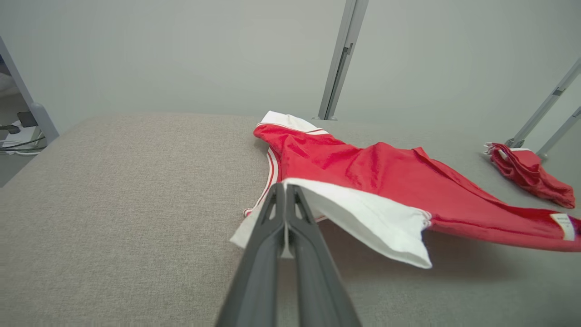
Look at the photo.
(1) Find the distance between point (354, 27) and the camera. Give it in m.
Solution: 0.696m
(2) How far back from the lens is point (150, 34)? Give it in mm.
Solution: 623mm
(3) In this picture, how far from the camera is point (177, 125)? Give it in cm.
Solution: 45.0cm
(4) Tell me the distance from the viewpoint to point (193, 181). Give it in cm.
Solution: 32.4cm
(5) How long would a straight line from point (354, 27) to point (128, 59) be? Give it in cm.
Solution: 71.1cm
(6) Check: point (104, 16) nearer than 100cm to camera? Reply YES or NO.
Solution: YES
